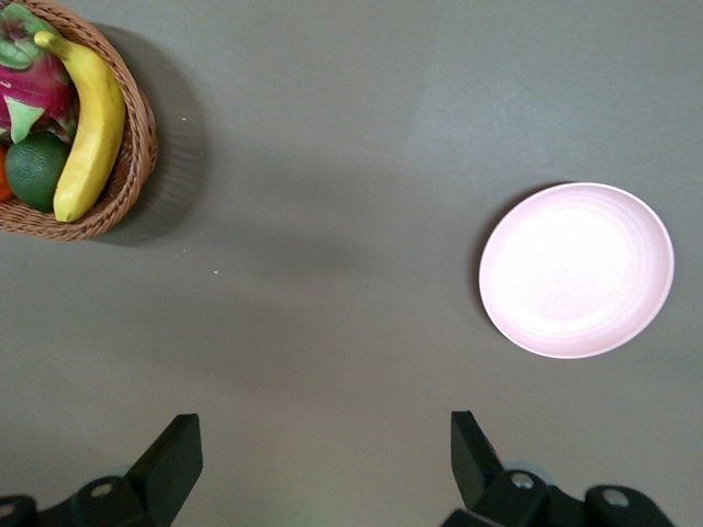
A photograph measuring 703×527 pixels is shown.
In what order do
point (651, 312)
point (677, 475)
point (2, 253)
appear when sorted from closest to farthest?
point (651, 312)
point (677, 475)
point (2, 253)

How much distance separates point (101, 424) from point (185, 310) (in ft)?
0.78

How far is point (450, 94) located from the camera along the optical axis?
0.44m

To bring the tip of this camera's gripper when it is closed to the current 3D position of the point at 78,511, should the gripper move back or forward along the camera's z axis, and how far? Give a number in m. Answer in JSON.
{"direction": "back", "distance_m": 0.067}

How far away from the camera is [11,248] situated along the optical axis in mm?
557

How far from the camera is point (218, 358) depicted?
55.7cm

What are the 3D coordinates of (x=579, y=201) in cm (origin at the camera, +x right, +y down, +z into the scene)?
(23.5, -6.7, 44.1)

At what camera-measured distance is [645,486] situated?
52.5cm

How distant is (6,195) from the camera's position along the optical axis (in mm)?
481

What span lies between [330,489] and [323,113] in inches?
19.40

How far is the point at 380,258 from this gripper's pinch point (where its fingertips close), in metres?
0.34

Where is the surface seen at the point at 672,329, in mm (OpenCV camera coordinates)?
(356, 72, 471)

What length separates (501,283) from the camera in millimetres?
472

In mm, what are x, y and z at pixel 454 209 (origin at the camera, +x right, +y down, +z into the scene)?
(110, -62, 467)

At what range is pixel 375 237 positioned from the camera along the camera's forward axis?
0.49 metres

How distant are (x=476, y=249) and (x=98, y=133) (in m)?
0.42

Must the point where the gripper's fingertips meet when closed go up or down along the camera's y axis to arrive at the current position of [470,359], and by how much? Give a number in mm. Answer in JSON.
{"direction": "down", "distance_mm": 54}

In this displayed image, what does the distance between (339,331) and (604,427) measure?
1.123 feet

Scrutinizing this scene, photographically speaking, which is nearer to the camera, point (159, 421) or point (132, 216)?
point (132, 216)

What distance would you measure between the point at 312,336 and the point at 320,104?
27.3 cm

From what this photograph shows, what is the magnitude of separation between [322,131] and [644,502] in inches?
17.03

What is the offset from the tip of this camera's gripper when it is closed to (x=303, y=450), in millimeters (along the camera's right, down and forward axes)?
(-58, 193, 413)

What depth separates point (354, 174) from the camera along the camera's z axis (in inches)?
18.59

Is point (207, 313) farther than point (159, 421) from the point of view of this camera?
No

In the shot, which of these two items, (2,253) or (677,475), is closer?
(677,475)

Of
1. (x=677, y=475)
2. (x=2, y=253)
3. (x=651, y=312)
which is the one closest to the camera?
(x=651, y=312)

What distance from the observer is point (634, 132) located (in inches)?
16.70
